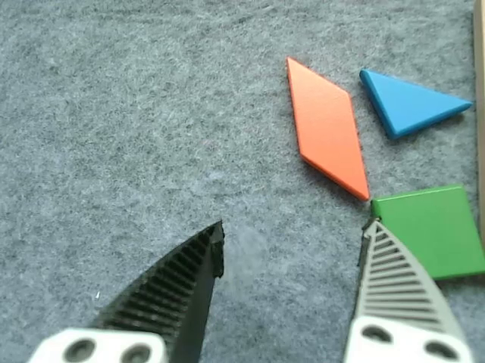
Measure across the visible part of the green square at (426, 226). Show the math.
Real size ≈ 3.4 cm
Opposite edges: (420, 191), (436, 279)
Size in pixels = √((436 − 420)² + (279 − 191)²) = 89 px
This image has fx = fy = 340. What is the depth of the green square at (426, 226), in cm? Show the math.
Distance = focal length × real size ÷ size in pixels = 340 × 3.4 ÷ 89 = 13.0 cm
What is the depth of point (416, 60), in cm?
15.7
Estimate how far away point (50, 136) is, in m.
0.19
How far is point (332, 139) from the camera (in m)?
0.15
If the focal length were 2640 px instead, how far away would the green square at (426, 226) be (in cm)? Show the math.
Distance = focal length × real size ÷ size in pixels = 2640 × 3.4 ÷ 89 = 100.9 cm
